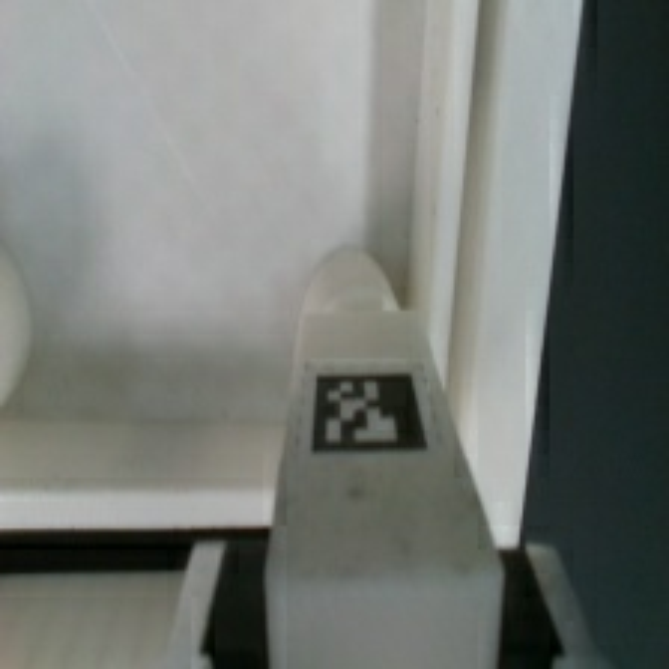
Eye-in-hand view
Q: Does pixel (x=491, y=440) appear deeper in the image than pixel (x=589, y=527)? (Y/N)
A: N.
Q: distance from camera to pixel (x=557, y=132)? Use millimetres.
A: 127 millimeters.
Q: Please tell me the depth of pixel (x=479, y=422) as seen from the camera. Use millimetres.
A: 142 millimeters.
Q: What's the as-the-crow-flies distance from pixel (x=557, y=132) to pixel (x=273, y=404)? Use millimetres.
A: 98 millimeters.
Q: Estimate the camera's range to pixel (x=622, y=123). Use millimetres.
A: 164 millimeters.
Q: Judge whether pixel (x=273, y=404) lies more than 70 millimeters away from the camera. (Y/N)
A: Y.
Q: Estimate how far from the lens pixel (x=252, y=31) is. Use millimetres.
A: 139 millimeters.
